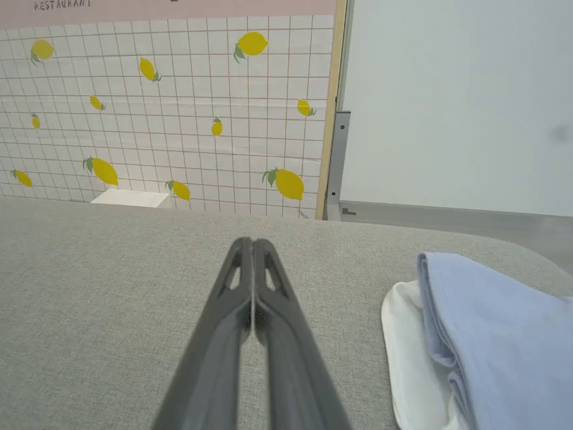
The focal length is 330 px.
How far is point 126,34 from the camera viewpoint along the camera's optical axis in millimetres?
787

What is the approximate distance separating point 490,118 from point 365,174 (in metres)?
0.354

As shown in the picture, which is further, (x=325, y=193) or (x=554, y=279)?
(x=325, y=193)

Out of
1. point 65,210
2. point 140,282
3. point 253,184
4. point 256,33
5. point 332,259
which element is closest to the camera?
point 140,282

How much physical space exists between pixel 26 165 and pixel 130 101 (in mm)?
496

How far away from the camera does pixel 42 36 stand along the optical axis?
2.620 ft

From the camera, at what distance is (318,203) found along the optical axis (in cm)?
96.7

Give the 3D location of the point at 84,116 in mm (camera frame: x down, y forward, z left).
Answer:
(-294, 903, 597)

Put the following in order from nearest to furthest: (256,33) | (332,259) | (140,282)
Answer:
(140,282), (332,259), (256,33)

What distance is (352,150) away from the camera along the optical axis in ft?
3.427

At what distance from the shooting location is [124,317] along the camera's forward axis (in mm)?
267

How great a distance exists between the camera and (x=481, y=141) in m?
1.002

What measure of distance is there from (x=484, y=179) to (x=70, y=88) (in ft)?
4.085

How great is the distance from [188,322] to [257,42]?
0.718 meters

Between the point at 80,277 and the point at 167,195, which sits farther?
the point at 167,195

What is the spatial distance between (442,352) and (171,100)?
0.848m

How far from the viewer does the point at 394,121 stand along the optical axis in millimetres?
993

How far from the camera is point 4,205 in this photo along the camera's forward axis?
0.453 metres

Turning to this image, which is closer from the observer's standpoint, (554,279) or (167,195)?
(554,279)

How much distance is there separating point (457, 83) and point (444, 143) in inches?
6.46

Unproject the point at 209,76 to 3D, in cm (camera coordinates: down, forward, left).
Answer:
(-35.6, 82.4, 19.5)

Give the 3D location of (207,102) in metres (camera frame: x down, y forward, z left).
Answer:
(-0.299, 0.855, 0.208)

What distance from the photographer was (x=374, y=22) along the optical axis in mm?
873
